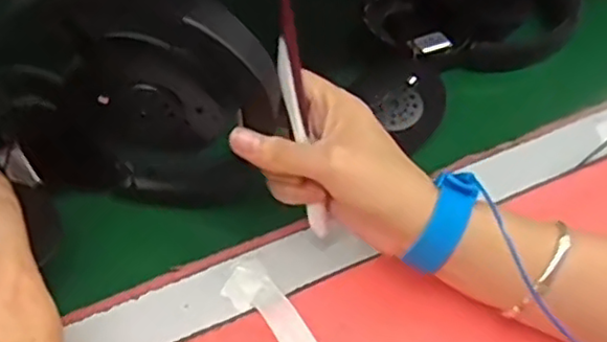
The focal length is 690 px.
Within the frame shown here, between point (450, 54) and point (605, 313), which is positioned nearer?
point (605, 313)

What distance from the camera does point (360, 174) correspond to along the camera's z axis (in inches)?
14.45

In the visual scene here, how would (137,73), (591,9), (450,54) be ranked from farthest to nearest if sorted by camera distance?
(591,9)
(450,54)
(137,73)

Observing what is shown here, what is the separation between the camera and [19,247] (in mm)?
340

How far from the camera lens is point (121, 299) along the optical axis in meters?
0.40

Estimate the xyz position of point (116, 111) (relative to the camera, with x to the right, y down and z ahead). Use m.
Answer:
(-0.104, -0.033, 0.380)

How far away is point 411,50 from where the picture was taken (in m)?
0.54

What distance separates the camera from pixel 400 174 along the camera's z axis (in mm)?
373

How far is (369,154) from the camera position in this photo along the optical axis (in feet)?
1.22

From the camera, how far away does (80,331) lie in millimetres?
386

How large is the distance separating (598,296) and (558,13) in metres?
0.30

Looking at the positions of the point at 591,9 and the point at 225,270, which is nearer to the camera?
the point at 225,270

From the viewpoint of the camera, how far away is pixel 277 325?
0.40 m

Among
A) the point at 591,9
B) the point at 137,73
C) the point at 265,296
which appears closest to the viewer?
the point at 137,73

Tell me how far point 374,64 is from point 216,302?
8.83 inches

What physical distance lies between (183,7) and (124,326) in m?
0.29

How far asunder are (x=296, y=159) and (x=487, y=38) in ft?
0.85

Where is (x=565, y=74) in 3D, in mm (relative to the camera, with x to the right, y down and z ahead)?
(256, -94, 697)

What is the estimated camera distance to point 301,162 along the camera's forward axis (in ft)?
1.22

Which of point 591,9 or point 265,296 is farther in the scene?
point 591,9

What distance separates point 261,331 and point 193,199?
10.0 centimetres

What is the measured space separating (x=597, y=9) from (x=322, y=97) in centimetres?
38.7

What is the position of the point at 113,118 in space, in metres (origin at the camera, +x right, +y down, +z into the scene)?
(-0.107, -0.029, 0.383)
